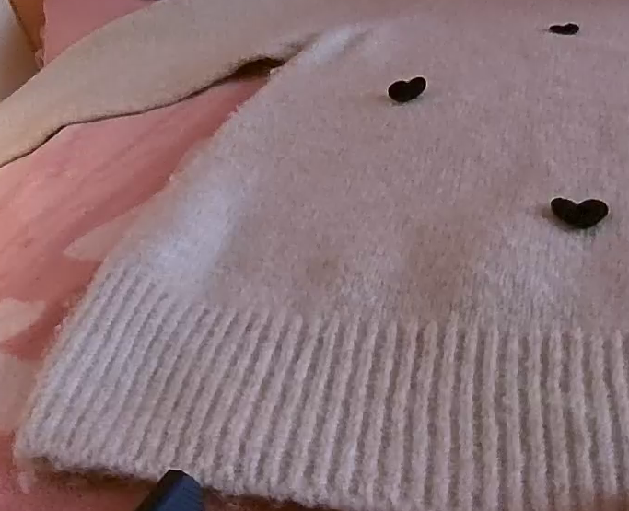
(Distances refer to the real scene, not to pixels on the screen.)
distance point (64, 0) and point (95, 80)
About 14.3 centimetres.
Determine whether point (95, 80) is positioned at a distance of less than 20 centimetres from the camera. True or false?
False.
how far apart point (158, 12) and point (199, 7)
About 4.3 centimetres.
Which one's nearer, point (199, 7) or point (20, 8)?
Point (199, 7).
What's the depth to point (44, 216)?
About 34.3 centimetres.
